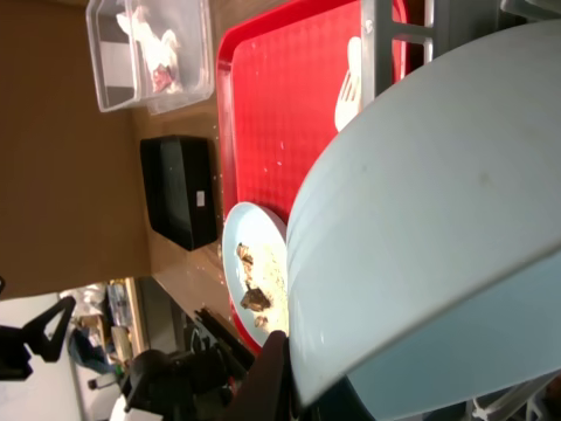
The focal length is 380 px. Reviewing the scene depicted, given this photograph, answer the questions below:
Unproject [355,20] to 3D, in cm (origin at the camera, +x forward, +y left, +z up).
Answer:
(29.0, -5.9, 14.8)

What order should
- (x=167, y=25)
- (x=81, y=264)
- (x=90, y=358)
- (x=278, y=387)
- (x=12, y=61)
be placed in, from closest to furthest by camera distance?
(x=278, y=387), (x=167, y=25), (x=12, y=61), (x=81, y=264), (x=90, y=358)

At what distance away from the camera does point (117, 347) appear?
2028mm

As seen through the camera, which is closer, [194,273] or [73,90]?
[194,273]

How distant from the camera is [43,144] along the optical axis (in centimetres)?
89.6

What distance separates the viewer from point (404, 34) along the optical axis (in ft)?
0.535

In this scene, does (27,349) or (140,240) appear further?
(140,240)

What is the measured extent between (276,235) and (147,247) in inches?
27.93

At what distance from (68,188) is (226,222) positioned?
24.04 inches

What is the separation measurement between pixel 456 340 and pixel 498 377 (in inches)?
0.74

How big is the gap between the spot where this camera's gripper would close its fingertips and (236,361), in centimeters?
49.9

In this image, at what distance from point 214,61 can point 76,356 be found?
88.72 inches

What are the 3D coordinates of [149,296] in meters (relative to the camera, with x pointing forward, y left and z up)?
(2.337, 0.796, -0.522)

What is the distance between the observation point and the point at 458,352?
0.459 ft

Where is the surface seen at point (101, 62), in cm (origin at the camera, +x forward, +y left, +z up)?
(71.1, 33.1, 27.4)

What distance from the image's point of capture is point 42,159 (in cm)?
89.9

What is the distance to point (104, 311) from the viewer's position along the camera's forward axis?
2.031 meters

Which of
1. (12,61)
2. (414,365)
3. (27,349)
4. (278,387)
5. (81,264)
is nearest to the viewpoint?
(278,387)

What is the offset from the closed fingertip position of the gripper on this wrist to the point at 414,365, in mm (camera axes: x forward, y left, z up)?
(44, -46, -23)

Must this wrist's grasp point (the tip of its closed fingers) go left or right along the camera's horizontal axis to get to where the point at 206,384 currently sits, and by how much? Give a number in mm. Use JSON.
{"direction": "left", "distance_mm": 108}

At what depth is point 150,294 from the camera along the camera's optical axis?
233.9cm

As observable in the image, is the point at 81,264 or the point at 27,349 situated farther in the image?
the point at 81,264

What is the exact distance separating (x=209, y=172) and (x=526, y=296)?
19.55 inches

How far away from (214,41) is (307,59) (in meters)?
0.214

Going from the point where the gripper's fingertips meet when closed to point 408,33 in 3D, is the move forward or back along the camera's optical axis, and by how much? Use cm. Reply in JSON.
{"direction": "forward", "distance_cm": 6.9}

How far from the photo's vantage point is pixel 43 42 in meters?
0.873

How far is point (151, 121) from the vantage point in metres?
0.818
